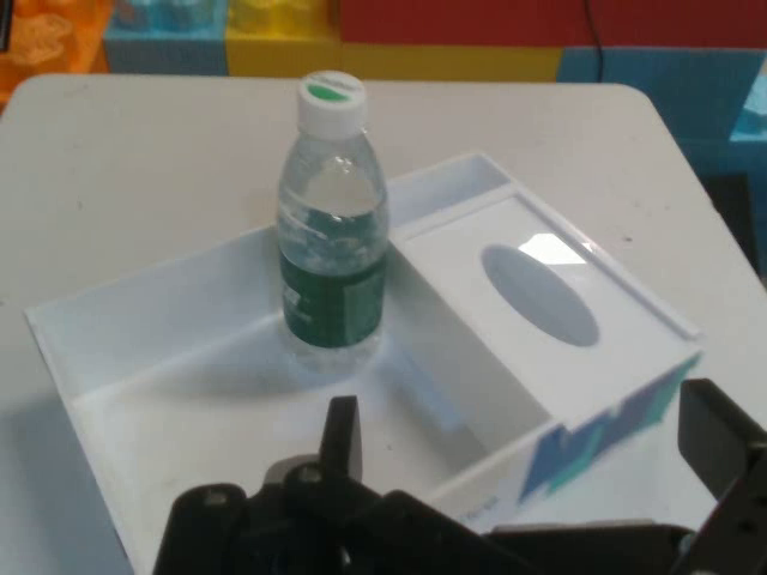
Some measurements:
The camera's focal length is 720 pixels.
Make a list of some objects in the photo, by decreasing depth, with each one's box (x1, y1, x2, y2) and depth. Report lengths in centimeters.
- colorful plastic building block: [557, 48, 766, 140], 106.6 cm
- colorful plastic building block: [342, 42, 562, 81], 96.9 cm
- colorful plastic building block: [225, 0, 342, 77], 93.7 cm
- colorful plastic building block: [104, 0, 228, 75], 91.9 cm
- colorful plastic building block: [0, 0, 110, 110], 83.6 cm
- white plastic storage box: [28, 155, 700, 574], 37.8 cm
- clear plastic water bottle: [278, 72, 388, 371], 36.0 cm

